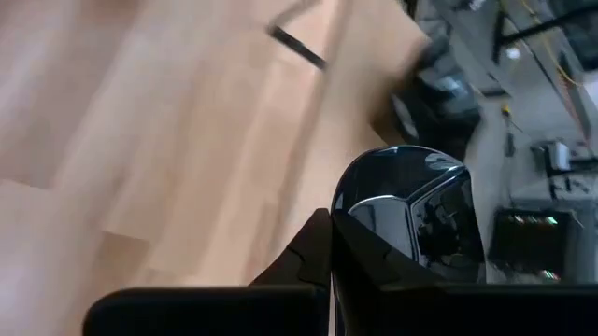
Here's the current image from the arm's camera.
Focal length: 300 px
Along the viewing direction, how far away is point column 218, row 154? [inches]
12.0 in
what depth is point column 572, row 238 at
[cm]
213.4 cm
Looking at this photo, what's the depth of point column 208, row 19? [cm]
30.9 cm
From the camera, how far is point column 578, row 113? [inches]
140.8 in
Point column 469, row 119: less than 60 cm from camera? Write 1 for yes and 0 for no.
1
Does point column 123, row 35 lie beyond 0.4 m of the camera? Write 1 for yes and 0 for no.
0
